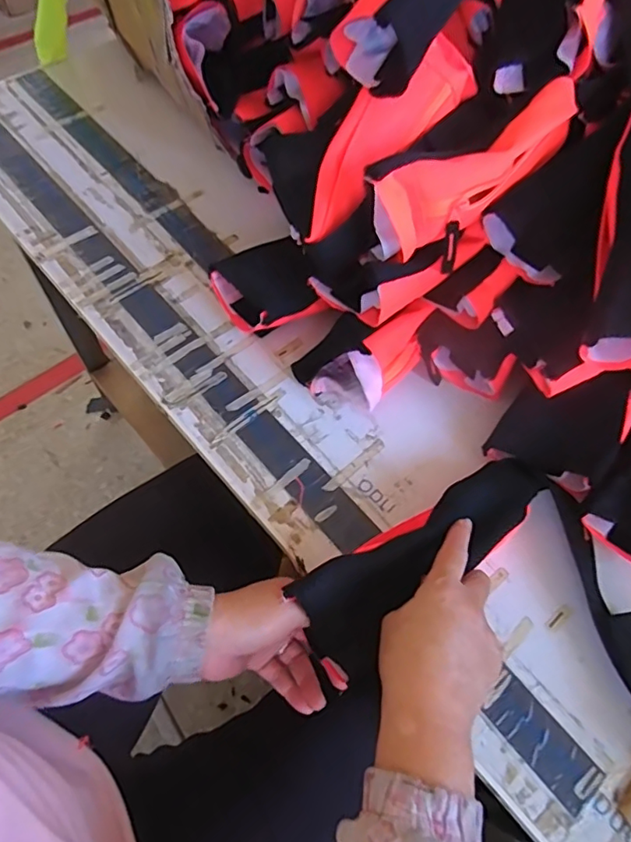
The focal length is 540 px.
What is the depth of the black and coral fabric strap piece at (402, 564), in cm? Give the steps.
Edges: (304, 633), (546, 485)
Physical size: about 22.4 cm
Apparent size = sqrt((546 - 304)^2 + (633 - 485)^2) = 284 px
Depth = focal length * physical size / apparent size = 540 * 22.4 / 284 = 42.6 cm
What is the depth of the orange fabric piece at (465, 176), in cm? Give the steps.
Edges: (374, 228), (575, 90)
Physical size: about 21.1 cm
Apparent size = sqrt((575 - 374)^2 + (228 - 90)^2) = 244 px
Depth = focal length * physical size / apparent size = 540 * 21.1 / 244 = 46.7 cm
